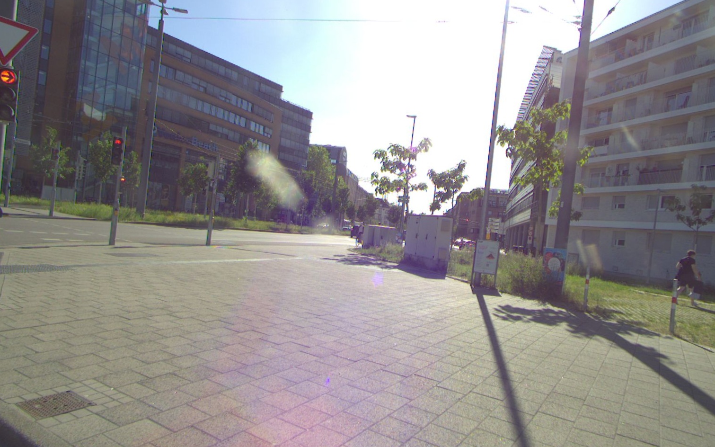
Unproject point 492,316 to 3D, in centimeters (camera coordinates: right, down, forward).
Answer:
(238, 157, 805)

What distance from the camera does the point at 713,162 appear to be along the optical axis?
107 ft

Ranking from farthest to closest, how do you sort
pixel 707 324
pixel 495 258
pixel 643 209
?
1. pixel 643 209
2. pixel 495 258
3. pixel 707 324

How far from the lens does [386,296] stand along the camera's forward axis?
930 centimetres

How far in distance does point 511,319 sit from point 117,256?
9.46 metres

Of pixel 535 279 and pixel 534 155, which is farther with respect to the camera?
pixel 534 155

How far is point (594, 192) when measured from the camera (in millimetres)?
42088

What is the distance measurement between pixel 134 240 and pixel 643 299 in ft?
58.9

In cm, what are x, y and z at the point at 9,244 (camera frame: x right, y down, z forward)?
(-891, 52, 1241)

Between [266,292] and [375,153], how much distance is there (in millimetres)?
16569

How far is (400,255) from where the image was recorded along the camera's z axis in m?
22.9

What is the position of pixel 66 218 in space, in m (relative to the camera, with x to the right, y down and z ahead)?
(-14.46, -0.25, 23.99)

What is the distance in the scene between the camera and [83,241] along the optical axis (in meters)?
15.4

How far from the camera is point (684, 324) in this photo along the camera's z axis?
947 cm

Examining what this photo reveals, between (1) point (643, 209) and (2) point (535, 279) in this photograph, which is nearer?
(2) point (535, 279)

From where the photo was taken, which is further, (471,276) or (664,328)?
(471,276)

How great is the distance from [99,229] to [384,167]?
13.0 meters

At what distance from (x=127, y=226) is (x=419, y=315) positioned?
69.0ft

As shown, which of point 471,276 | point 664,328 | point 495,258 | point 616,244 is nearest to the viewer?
point 664,328

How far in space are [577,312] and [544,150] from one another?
5.90 metres

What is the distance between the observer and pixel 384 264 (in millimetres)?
16964

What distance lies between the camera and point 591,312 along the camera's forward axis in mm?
9714

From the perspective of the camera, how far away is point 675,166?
36049 millimetres
